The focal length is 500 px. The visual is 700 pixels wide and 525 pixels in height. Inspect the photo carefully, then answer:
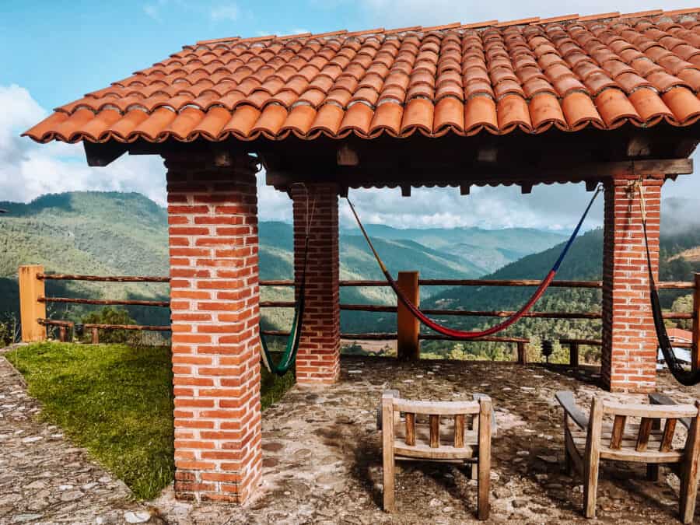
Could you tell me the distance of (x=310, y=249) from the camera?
5.93m

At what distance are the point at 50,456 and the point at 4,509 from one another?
850 millimetres

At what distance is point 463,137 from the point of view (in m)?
2.78

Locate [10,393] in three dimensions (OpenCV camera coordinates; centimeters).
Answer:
(-391, 151, 578)

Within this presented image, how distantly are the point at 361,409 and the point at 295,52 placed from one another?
134 inches

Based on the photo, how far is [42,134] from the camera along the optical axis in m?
2.79

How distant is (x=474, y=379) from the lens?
20.0 feet

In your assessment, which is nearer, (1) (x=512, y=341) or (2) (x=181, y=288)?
(2) (x=181, y=288)

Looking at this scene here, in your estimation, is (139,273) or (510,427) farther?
(139,273)

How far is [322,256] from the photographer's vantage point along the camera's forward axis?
588cm

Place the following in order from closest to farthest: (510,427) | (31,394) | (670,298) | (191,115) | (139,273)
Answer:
(191,115) → (510,427) → (31,394) → (670,298) → (139,273)

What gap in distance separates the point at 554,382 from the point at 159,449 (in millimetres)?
4374

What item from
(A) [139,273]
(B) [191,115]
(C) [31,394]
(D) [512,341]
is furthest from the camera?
(A) [139,273]

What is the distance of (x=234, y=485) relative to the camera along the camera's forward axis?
3.19 m

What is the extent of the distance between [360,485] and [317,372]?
2492 mm

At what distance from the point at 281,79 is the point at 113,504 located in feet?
9.92

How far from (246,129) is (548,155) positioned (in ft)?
7.71

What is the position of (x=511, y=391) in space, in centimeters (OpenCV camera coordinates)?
(179, 143, 557)

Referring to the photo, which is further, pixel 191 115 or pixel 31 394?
pixel 31 394

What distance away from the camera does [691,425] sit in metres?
2.90

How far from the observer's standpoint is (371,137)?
8.76ft

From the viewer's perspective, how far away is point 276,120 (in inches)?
110

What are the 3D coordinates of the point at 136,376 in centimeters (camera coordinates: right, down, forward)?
(-271, 144, 637)
